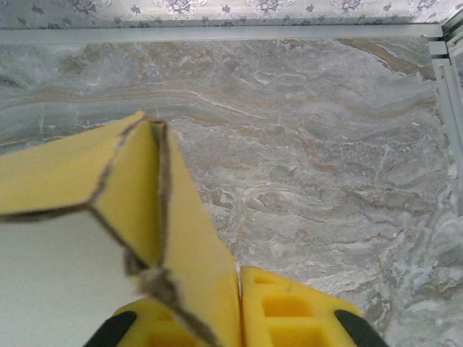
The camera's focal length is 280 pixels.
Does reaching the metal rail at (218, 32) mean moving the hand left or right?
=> left
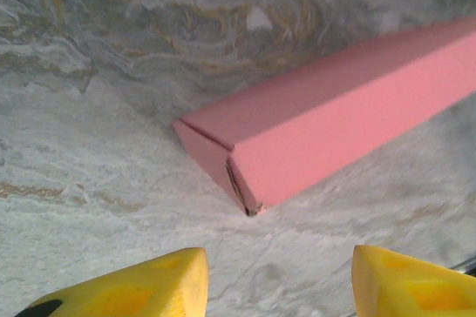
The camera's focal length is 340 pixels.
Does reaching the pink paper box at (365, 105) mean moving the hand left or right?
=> right
